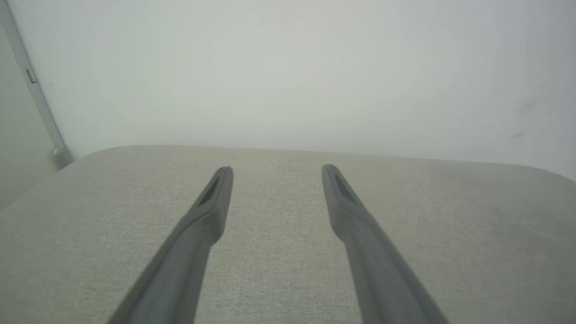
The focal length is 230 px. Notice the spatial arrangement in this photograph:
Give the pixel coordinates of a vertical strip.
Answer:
(35, 94)

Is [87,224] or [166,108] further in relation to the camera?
[166,108]

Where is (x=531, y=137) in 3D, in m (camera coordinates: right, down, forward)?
(0.771, -0.078, 0.673)

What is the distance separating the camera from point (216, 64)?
565 millimetres

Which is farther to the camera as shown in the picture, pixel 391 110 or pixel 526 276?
pixel 391 110

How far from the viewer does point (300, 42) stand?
1.776 ft

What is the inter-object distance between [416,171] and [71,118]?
92.8cm

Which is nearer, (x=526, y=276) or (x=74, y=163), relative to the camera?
(x=526, y=276)

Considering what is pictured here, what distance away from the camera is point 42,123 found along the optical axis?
61.8 cm

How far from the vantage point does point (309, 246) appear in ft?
0.872

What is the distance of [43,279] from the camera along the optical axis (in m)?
0.211

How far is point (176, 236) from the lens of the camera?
68 mm

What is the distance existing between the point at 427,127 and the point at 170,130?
0.758m

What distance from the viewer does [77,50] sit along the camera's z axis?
0.544m

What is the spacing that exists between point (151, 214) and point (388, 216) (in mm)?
319

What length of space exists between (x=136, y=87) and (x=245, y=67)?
304mm

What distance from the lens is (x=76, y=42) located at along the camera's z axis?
21.05 inches

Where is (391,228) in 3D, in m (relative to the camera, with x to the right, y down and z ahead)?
(0.135, 0.088, 0.296)
